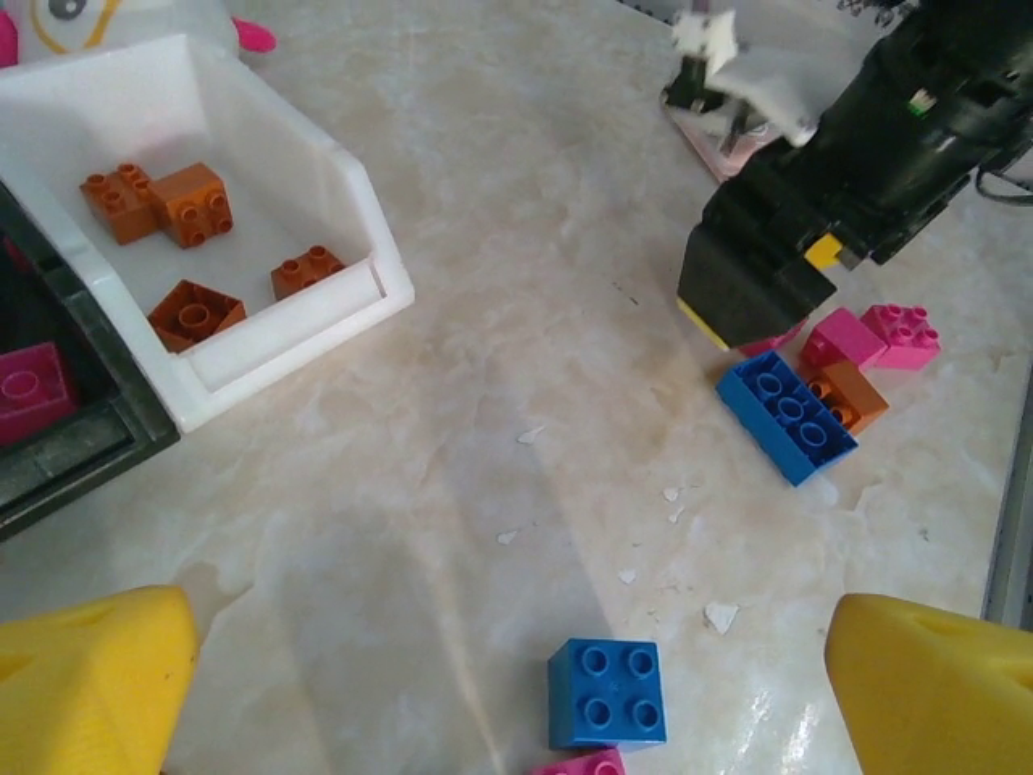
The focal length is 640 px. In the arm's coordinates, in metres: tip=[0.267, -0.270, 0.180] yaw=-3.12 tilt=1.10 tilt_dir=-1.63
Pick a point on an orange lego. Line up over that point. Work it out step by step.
Orange lego: at (841, 386)
Where the gripper would land: (438, 762)
Error right in the image ≈ 0.184 m
Error up in the image ≈ 0.160 m
Image right, in the arm's axes = (cos(yaw), sin(yaw)) = (cos(-3.12), sin(-3.12)) = (-1.000, -0.022)
Image up, in the arm's axes = (-sin(yaw), cos(yaw)) = (0.022, -1.000)
Move = error right × image right + error up × image up = 0.184 × (-1.000, -0.022) + 0.160 × (0.022, -1.000) = (-0.180, -0.164) m
New position = tip + move = (0.267, -0.270) + (-0.180, -0.164) = (0.087, -0.434) m
Length of the move = √((-0.180)² + (-0.164)²) = 0.244 m
Lined up to begin with (within 0.02 m)? 0.244 ≥ 0.02, so no
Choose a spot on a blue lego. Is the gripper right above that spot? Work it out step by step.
Blue lego: at (772, 402)
Where the gripper would land: (438, 762)
Error right in the image ≈ 0.153 m
Error up in the image ≈ 0.157 m
Image right, in the arm's axes = (cos(yaw), sin(yaw)) = (cos(-3.12), sin(-3.12)) = (-1.000, -0.022)
Image up, in the arm's axes = (-sin(yaw), cos(yaw)) = (0.022, -1.000)
Move = error right × image right + error up × image up = 0.153 × (-1.000, -0.022) + 0.157 × (0.022, -1.000) = (-0.150, -0.160) m
New position = tip + move = (0.267, -0.270) + (-0.150, -0.160) = (0.117, -0.430) m
Length of the move = √((-0.150)² + (-0.160)²) = 0.219 m
Lined up (within 0.02 m)? 0.219 ≥ 0.02, so no
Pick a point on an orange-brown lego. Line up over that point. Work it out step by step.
Orange-brown lego: at (299, 273)
Where the gripper would land: (438, 762)
Error right in the image ≈ -0.085 m
Error up in the image ≈ 0.204 m
Image right, in the arm's axes = (cos(yaw), sin(yaw)) = (cos(-3.12), sin(-3.12)) = (-1.000, -0.022)
Image up, in the arm's axes = (-sin(yaw), cos(yaw)) = (0.022, -1.000)
Move = error right × image right + error up × image up = -0.085 × (-1.000, -0.022) + 0.204 × (0.022, -1.000) = (0.089, -0.202) m
New position = tip + move = (0.267, -0.270) + (0.089, -0.202) = (0.356, -0.472) m
Length of the move = √(0.089² + (-0.202)²) = 0.221 m
Lined up to begin with (within 0.02 m)? 0.221 ≥ 0.02, so no
